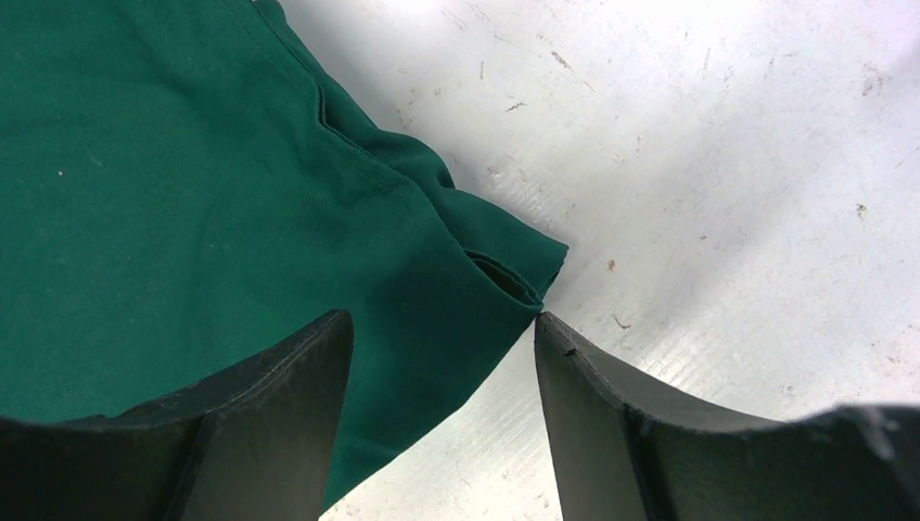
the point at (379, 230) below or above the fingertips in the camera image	above
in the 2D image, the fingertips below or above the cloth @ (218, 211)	below
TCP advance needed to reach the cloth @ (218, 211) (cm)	6.2
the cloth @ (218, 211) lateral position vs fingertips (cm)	9.8 to the left
